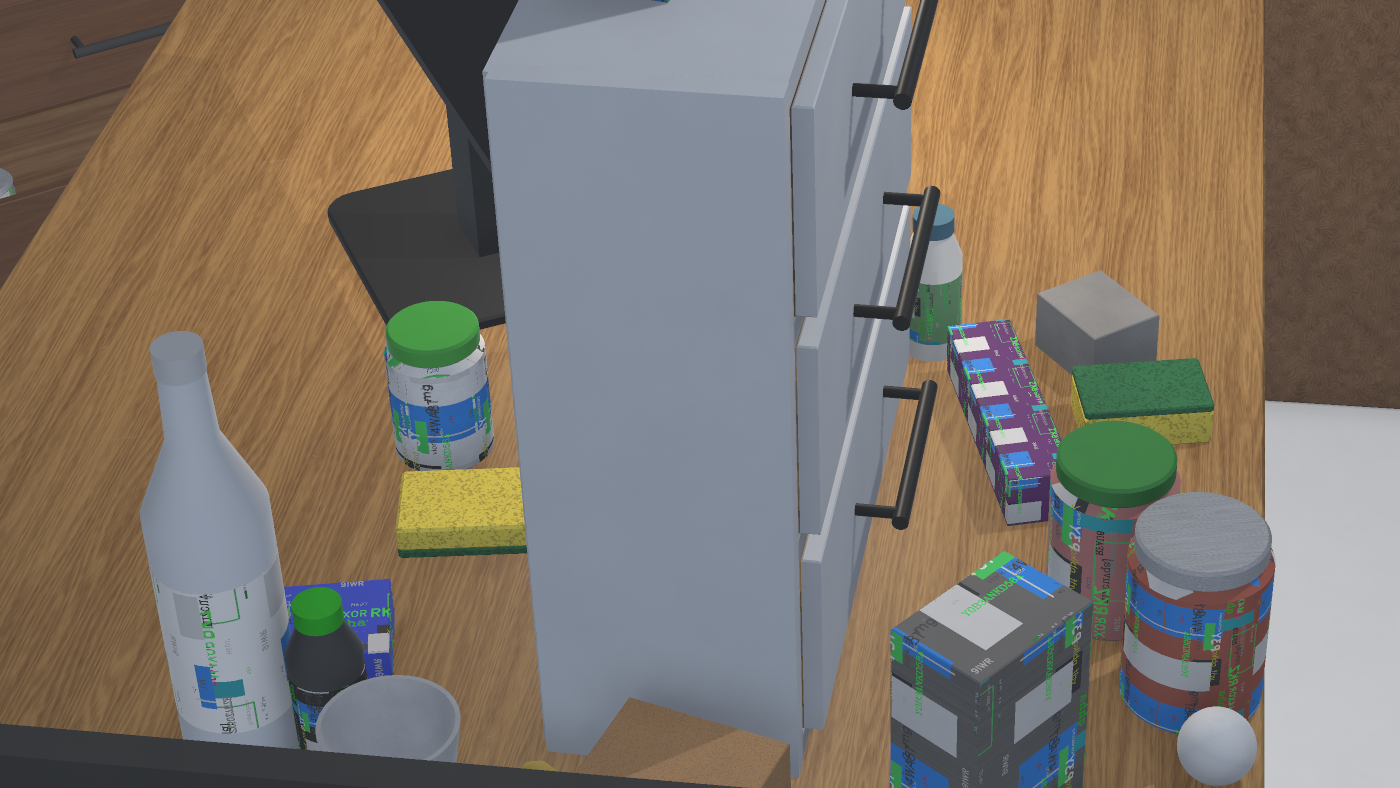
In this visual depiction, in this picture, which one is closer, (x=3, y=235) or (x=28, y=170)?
(x=3, y=235)

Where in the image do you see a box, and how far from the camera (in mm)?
(1094, 324), 2034 mm

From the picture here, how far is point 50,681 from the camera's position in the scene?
6.015 ft

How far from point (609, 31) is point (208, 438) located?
1.112 ft

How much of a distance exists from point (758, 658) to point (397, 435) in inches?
16.26

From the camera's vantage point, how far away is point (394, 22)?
7.345ft

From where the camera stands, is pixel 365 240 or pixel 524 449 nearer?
pixel 524 449

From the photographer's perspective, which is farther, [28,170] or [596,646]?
[28,170]

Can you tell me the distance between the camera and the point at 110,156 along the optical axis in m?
2.37

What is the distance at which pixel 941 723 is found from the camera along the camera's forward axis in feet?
5.31

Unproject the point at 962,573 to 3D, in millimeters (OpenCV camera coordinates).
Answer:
(174, 119, 1888)

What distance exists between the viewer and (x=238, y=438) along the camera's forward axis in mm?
2040

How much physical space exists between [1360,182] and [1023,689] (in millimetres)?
1557

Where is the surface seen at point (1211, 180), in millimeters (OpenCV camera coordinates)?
(410, -171, 2274)

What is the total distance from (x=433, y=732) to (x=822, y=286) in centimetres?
37.5

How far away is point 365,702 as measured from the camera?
1706mm

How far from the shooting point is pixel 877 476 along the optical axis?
1919 millimetres

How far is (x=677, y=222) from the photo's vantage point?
4.965 ft

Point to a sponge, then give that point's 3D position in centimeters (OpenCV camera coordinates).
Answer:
(1146, 397), at (31.2, 0.2, 198.4)
